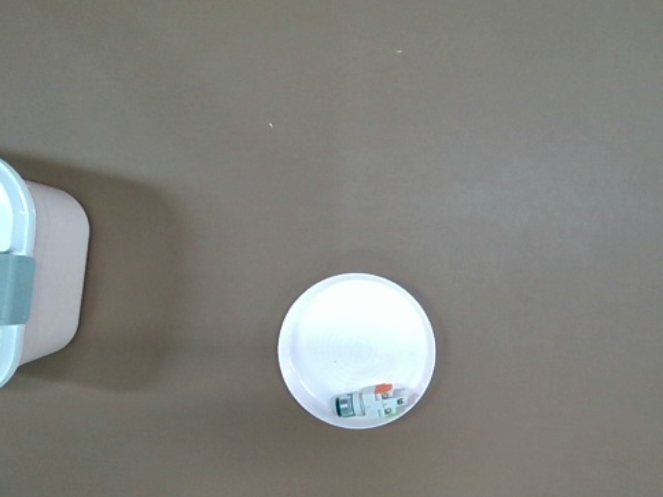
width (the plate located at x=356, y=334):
0.183 metres.
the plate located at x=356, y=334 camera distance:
0.632 metres.
